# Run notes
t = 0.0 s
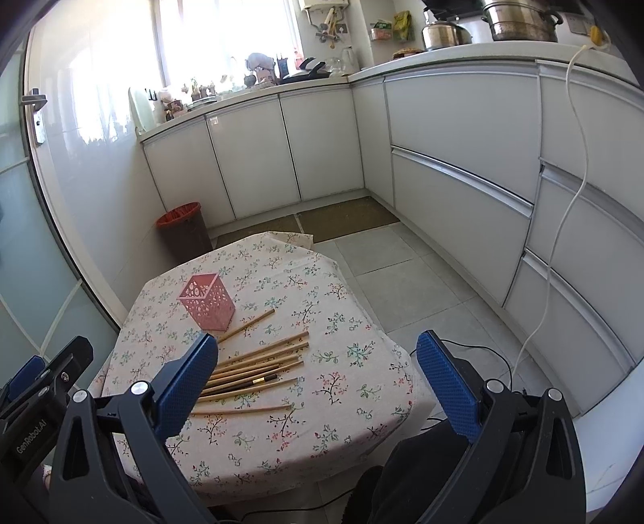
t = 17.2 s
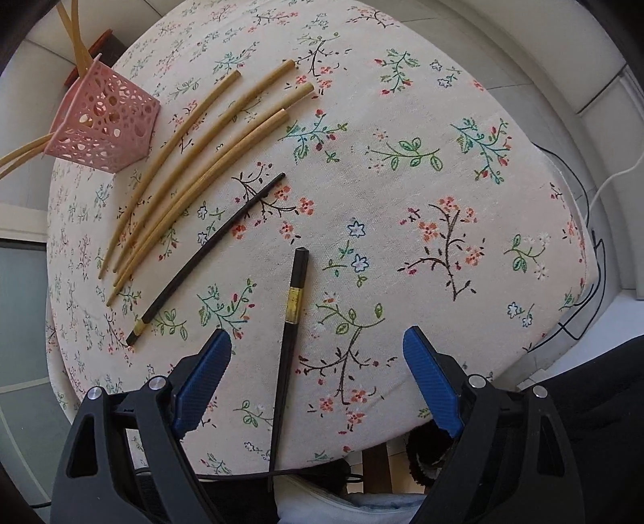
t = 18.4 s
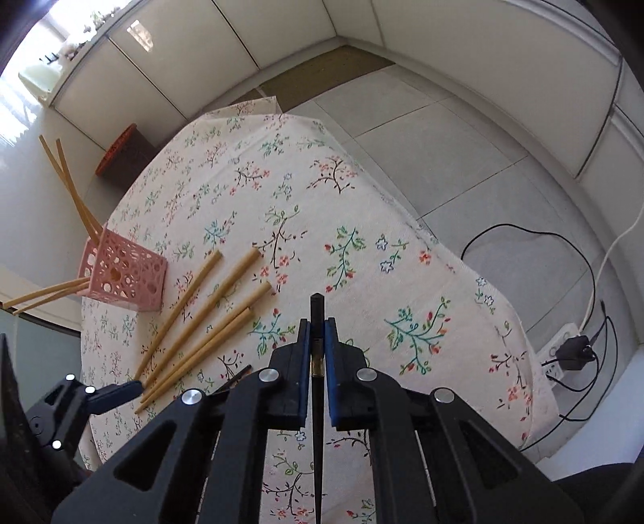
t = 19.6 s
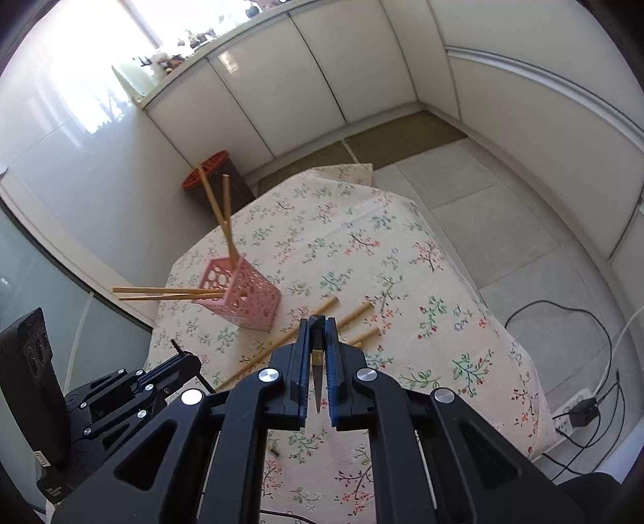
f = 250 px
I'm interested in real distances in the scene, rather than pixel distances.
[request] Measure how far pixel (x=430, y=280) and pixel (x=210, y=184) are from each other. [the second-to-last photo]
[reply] Looks like 11.2 inches.
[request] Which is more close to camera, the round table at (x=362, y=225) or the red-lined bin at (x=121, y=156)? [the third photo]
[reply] the round table
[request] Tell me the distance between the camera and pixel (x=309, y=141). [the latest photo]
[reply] 45.2 inches from the camera.
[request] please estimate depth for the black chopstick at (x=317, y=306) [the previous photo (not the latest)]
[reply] 4.8 inches.
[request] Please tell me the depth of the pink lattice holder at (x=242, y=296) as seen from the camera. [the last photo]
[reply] 12.6 inches or so.
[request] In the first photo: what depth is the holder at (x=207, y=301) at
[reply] Maybe 16.9 inches.
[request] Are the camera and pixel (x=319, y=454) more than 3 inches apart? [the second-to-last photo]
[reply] yes
